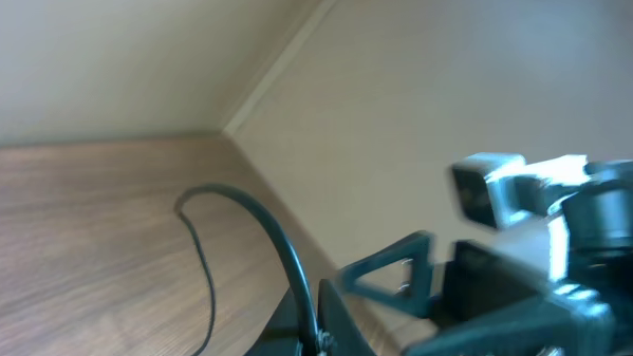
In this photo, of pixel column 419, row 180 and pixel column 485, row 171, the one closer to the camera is pixel column 485, row 171.
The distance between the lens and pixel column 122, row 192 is 57 centimeters.
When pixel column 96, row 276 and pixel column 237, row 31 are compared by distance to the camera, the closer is pixel column 96, row 276.
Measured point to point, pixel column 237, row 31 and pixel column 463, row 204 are 58 centimeters apart.
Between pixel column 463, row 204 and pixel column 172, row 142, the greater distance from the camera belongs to pixel column 172, row 142.
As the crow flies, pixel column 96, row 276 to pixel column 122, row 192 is 16 centimeters.
